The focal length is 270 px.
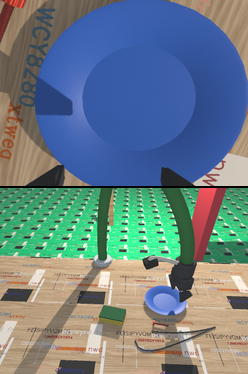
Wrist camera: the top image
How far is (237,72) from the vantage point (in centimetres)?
20.8

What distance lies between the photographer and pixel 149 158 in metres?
0.243

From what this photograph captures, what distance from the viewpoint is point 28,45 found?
0.208m

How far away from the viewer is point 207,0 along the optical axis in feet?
0.665

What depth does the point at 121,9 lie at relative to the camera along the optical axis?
0.186m

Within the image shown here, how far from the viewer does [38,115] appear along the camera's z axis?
21.2 centimetres

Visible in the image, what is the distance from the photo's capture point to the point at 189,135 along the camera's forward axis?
0.236 metres

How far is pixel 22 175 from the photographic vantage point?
25.2 centimetres
